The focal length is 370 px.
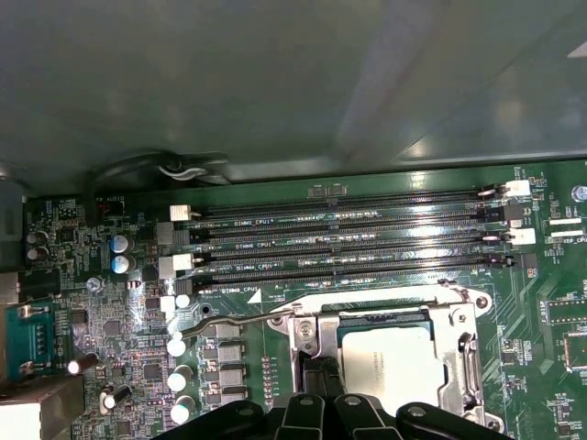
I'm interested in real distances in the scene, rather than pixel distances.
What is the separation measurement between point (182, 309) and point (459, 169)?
142mm

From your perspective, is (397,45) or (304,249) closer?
(397,45)

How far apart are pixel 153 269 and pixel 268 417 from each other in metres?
0.09

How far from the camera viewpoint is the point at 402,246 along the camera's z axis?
0.543ft

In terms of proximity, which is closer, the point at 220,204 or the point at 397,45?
the point at 397,45

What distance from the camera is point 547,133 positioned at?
129 millimetres

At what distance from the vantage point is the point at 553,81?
8.4 centimetres

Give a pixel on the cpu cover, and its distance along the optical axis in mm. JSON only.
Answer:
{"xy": [459, 358], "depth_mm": 159}

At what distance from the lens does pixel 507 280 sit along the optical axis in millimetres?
167

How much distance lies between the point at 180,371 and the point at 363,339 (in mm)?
81

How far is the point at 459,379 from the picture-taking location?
0.16 m

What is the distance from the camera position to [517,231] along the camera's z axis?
151 mm

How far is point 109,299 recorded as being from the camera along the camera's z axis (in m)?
0.17

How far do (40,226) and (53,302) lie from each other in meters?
0.04

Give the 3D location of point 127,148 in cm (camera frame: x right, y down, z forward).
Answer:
(-5.5, -2.5, 11.9)

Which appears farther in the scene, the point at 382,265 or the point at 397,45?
the point at 382,265

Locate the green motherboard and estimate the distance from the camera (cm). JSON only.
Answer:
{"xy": [541, 386], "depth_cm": 16.4}

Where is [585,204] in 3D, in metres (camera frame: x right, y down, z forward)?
(0.138, -0.010, 0.169)

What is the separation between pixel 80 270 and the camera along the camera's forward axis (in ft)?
0.55
